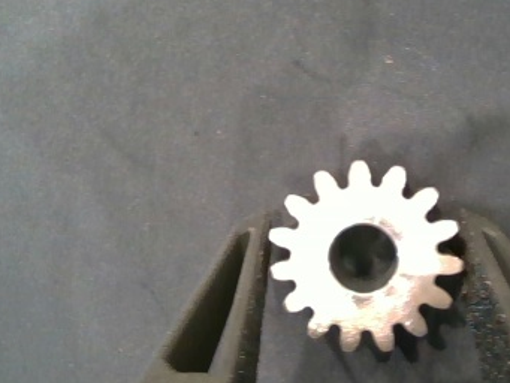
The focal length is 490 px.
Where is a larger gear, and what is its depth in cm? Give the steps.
Pixel: (361, 213)
Opposite edges: (366, 163), (366, 331)
Apparent span = 331 − 163 = 168 px
Real span ≈ 3.9 cm
Depth = focal length × real span / apparent span = 490 × 3.9 / 168 = 11.4 cm
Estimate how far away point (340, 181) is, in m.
0.13
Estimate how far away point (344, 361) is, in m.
0.13
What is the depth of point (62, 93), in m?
0.14
